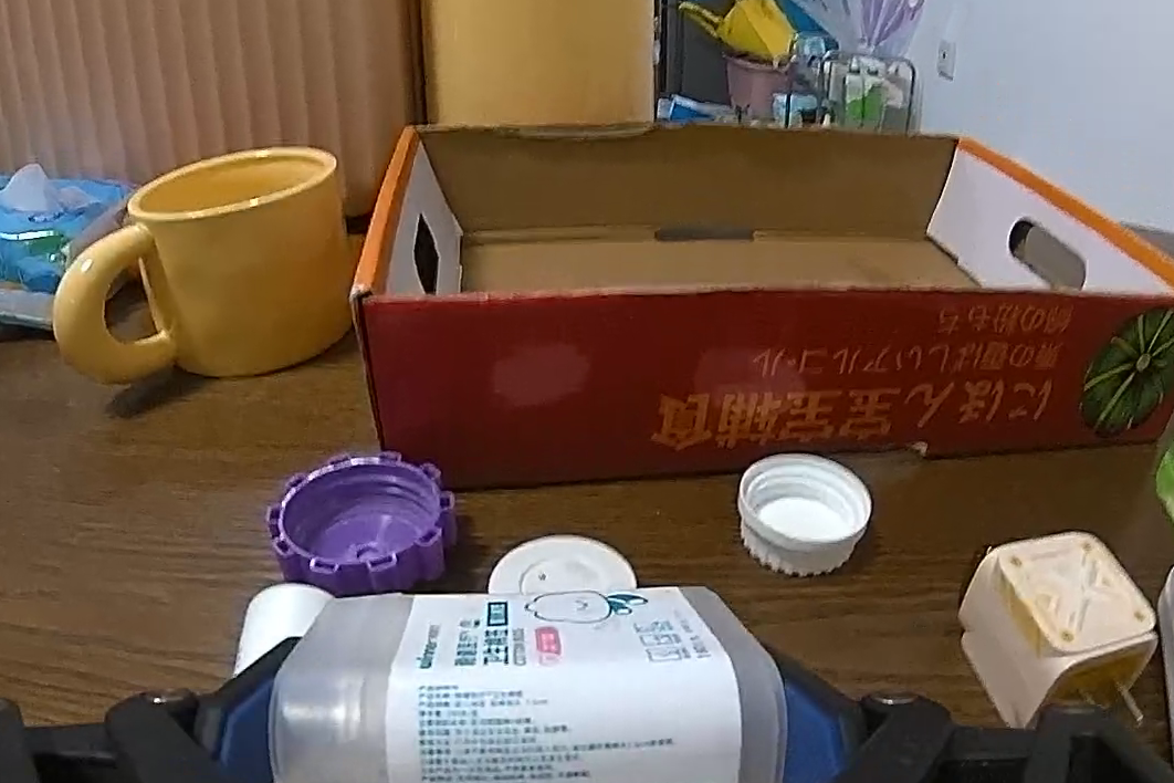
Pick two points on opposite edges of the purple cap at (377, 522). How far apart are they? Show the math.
True size: about 5.5 cm
Endpoints: (268, 532), (456, 516)
Apparent size = sqrt((456 - 268)^2 + (532 - 516)^2) = 189 px
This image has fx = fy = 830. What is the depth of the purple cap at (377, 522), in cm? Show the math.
Distance from the camera = focal length * true size / apparent size = 830 * 5.5 / 189 = 24.2 cm
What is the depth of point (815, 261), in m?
0.43
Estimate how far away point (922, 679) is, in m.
0.20
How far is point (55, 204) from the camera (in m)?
0.38
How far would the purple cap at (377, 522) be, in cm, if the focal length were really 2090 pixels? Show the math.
Distance from the camera = focal length * true size / apparent size = 2090 * 5.5 / 189 = 60.8 cm
